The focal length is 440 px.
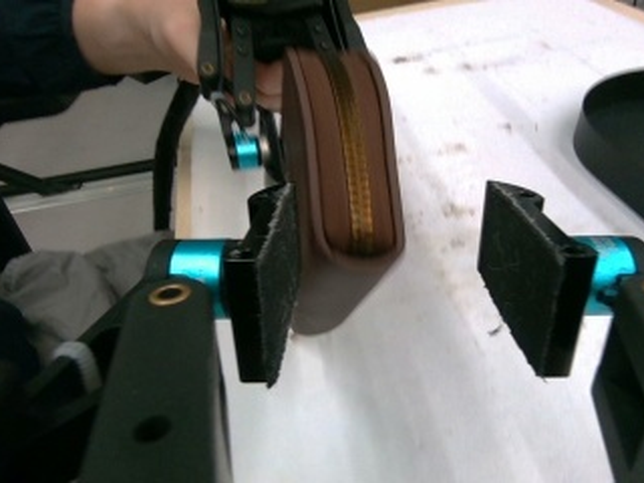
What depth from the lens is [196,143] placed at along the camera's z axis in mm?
388

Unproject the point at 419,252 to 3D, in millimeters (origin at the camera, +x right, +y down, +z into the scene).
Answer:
(60, 7, 262)

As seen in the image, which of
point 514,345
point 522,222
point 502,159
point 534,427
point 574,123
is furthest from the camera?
point 574,123

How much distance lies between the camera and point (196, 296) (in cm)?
7.4

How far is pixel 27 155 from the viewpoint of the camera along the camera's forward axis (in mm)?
1723

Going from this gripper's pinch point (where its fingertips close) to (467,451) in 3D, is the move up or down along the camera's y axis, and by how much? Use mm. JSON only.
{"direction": "down", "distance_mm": 82}

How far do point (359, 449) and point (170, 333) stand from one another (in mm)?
148

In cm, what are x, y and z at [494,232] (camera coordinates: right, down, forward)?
(4.4, -0.2, 10.8)

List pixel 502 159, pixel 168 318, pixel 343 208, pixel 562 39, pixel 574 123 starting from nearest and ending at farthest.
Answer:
pixel 168 318
pixel 343 208
pixel 502 159
pixel 574 123
pixel 562 39

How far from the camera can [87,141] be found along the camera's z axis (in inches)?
69.04

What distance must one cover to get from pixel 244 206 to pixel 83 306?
170 mm

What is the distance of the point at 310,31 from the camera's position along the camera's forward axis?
219 millimetres

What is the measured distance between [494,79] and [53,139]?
1.863 m

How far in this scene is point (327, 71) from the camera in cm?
14.4

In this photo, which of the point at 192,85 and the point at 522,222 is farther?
the point at 192,85

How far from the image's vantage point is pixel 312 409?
203 mm

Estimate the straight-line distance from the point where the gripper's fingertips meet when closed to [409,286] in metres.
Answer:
0.139

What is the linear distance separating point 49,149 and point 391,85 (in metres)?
1.725

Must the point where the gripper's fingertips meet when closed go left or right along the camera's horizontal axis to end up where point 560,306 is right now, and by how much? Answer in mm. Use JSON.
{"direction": "right", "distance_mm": 26}

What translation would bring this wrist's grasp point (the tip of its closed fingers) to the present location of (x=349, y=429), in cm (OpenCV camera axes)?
(-0.5, 7.7, 8.3)

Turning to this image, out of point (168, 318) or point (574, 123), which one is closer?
point (168, 318)

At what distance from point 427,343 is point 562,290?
0.149 meters

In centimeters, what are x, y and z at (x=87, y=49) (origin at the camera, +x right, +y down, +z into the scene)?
(-17.4, -14.4, 33.9)

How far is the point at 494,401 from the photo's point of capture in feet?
0.630

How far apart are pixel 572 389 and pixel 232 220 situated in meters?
0.226

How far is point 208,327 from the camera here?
67mm

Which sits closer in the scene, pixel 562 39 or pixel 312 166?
pixel 312 166
